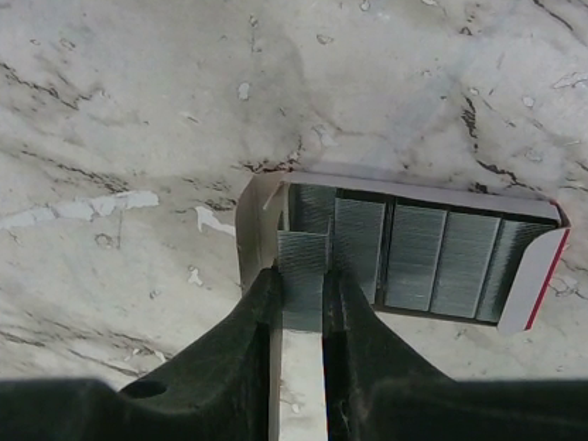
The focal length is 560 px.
what is distance of the spot at column 246, row 250 to the camera
Report lengths in centimeters. Number only.
=> 15.7
Is it the spot at column 219, row 373 or the spot at column 86, row 175 that's closer to the camera?
=> spot at column 219, row 373
Is the spot at column 224, row 262 farther from the camera than the spot at column 168, row 342, or is it the other way around?
=> spot at column 168, row 342
Can you tell if the spot at column 133, row 277 is more than 30 centimeters away from the camera?
=> no
Work out how far the spot at column 567, row 291 is from the camera's viewpoint. Report lengths in centimeters. Number only.
=> 14.9
